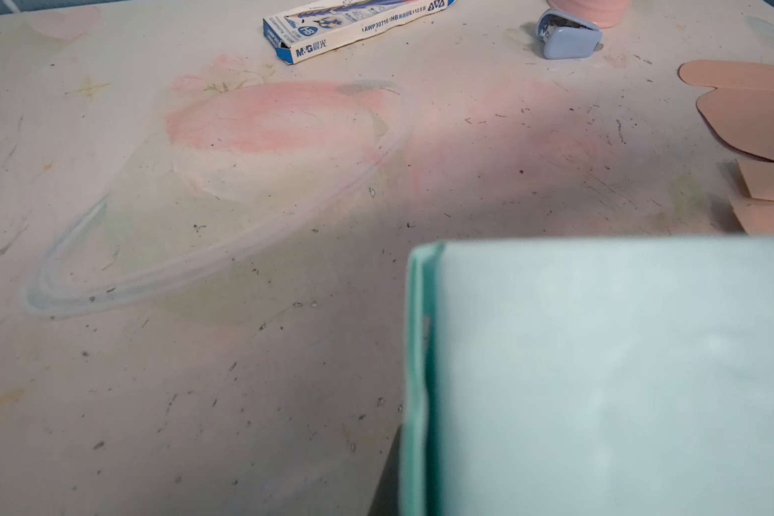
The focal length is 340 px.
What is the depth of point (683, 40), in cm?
39.2
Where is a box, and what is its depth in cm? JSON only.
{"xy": [322, 26], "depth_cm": 30.8}
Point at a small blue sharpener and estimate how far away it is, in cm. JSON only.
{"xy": [571, 36], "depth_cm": 32.8}
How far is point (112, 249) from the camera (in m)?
0.204
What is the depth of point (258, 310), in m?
0.195
